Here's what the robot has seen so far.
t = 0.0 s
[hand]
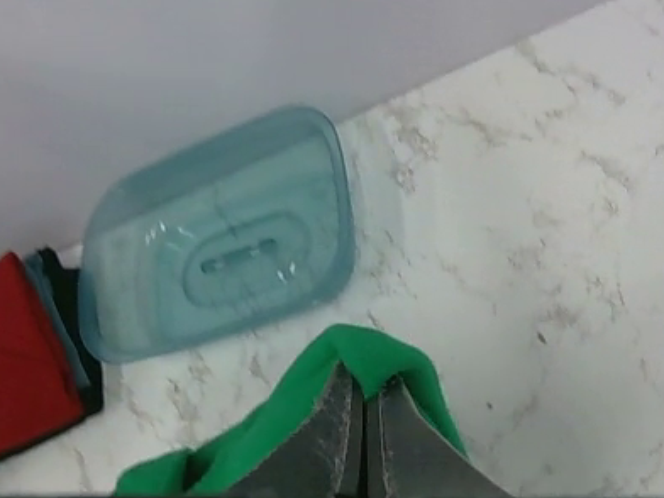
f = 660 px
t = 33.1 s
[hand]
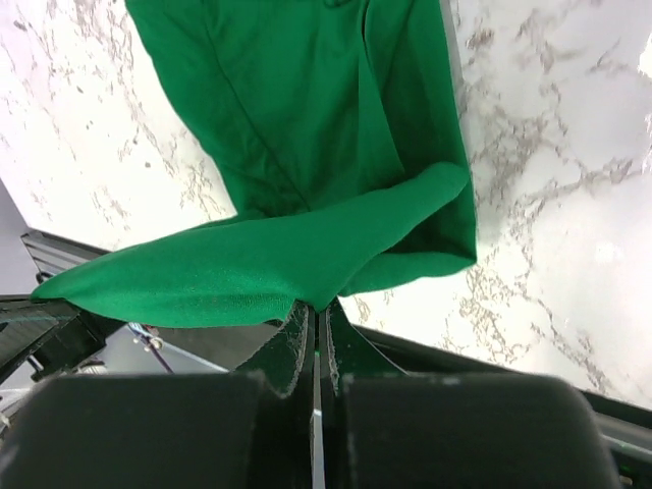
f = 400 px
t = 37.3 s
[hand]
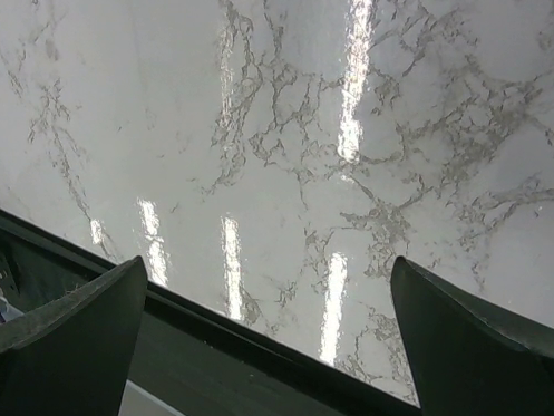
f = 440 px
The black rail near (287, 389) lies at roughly 307 mm from the camera.
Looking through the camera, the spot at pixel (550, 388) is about 66 mm away.
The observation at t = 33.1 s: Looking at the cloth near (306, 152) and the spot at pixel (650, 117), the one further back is the cloth near (306, 152).
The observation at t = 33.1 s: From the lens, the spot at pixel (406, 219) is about 194 mm away.
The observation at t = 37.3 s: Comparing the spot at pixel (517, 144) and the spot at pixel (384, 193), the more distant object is the spot at pixel (384, 193).
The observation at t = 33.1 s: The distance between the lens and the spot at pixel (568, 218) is 225 mm.
